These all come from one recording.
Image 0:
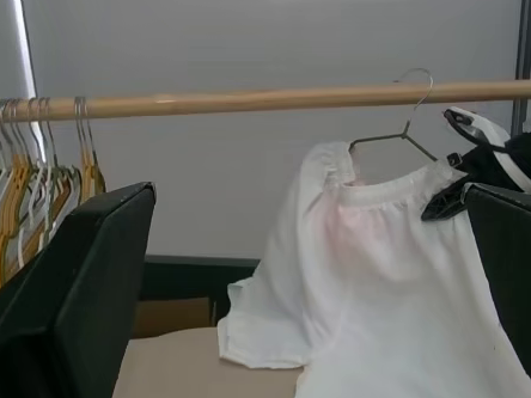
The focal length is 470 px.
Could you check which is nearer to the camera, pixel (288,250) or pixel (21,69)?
Pixel (288,250).

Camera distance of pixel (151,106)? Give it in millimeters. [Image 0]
581 mm.

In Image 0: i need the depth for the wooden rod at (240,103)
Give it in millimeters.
614 mm.

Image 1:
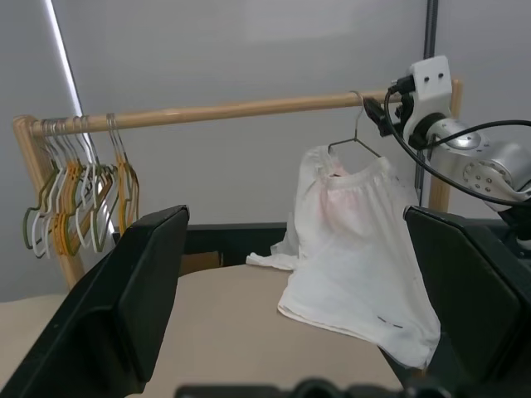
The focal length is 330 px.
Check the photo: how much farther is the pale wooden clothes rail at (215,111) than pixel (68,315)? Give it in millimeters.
516 mm.

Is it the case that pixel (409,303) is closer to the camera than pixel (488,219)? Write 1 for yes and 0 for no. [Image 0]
0

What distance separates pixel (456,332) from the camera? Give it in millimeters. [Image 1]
79 mm.

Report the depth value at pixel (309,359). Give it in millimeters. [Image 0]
582 mm.

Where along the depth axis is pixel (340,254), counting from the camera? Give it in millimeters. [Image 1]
596 mm.

